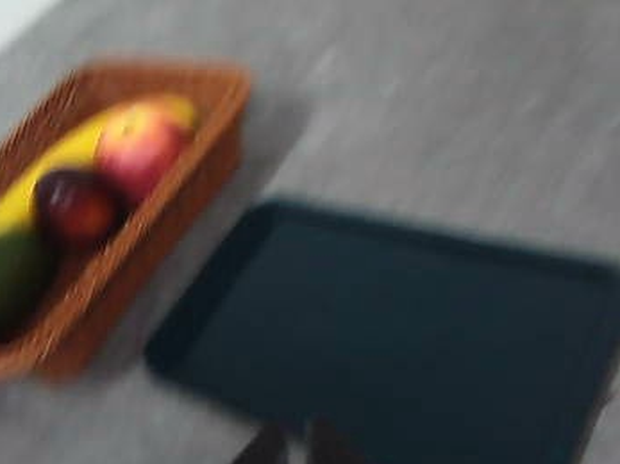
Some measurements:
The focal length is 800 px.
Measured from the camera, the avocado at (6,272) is 21.1 inches away.
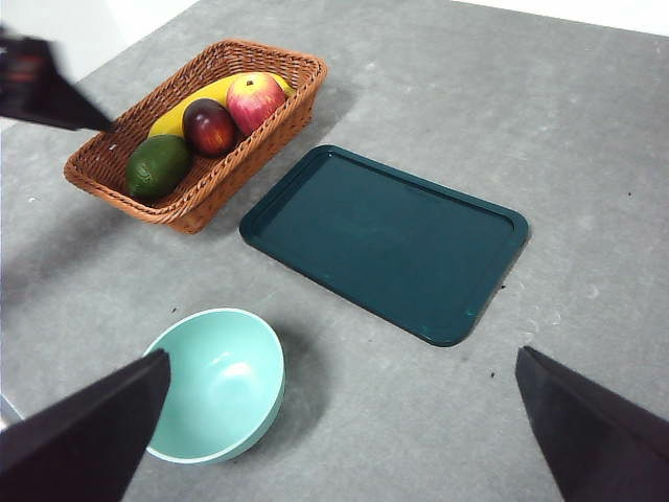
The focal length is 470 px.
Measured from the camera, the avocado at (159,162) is 20.3 inches away.
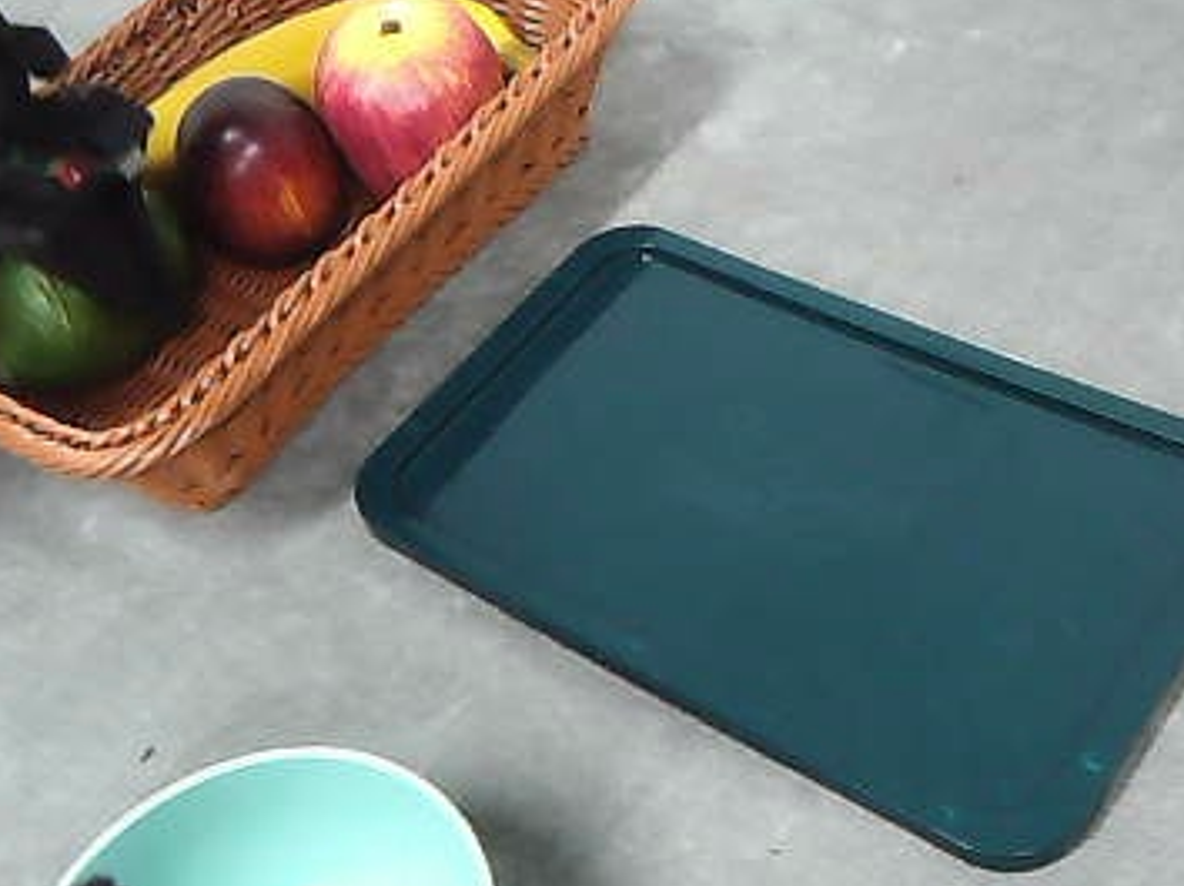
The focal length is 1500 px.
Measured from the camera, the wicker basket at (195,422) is 18.2 inches away.
